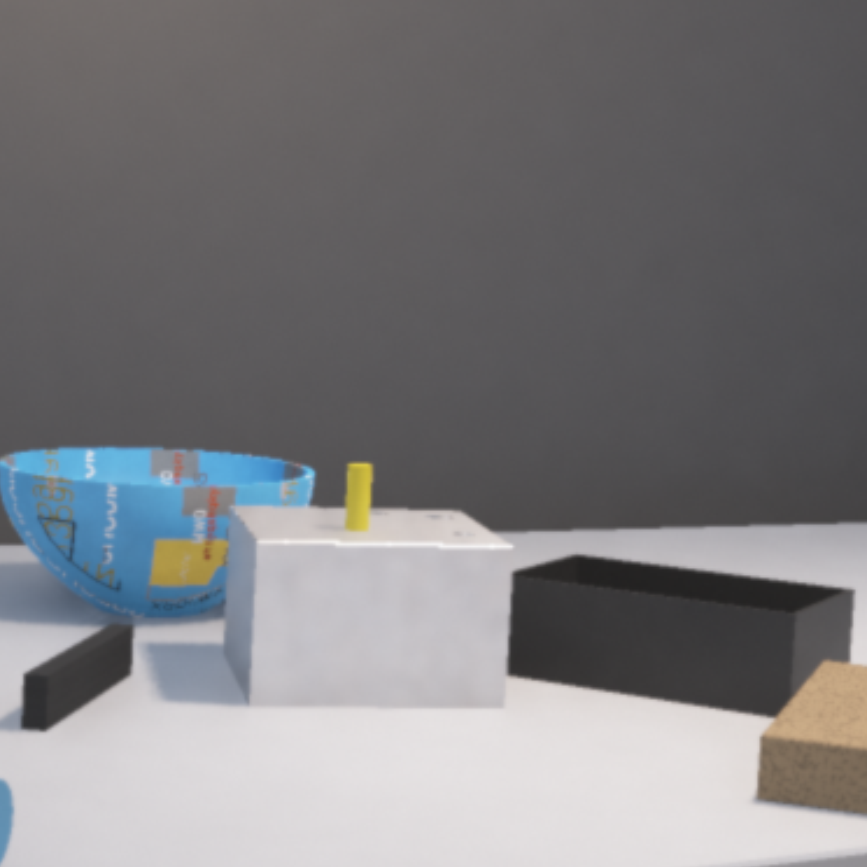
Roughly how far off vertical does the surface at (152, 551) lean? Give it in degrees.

31

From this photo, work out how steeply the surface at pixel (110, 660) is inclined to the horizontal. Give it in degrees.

90

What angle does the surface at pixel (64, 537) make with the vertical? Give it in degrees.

29

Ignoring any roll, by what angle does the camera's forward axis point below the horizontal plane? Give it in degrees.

5

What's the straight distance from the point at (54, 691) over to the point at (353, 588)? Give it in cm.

14.6

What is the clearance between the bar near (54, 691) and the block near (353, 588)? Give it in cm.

4.9

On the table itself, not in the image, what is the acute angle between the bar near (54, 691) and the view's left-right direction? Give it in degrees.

81

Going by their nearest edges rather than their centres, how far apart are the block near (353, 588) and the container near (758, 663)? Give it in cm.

1.2

